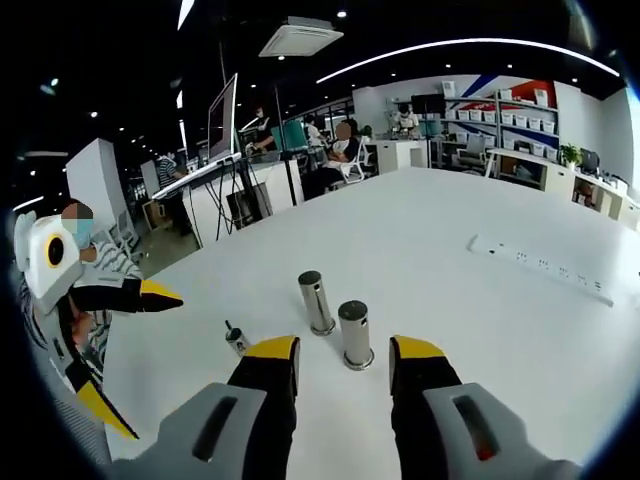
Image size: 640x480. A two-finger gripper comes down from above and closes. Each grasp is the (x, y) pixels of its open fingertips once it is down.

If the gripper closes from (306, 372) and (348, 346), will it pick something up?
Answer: No

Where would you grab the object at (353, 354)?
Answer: [[325, 320], [394, 351]]

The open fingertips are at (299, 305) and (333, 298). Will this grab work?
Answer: Yes

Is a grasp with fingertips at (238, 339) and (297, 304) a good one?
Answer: No

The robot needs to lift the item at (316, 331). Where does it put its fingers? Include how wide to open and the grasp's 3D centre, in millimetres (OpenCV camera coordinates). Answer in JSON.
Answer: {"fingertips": [[301, 331], [329, 280]], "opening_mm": 66, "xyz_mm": [-15, 52, 184]}

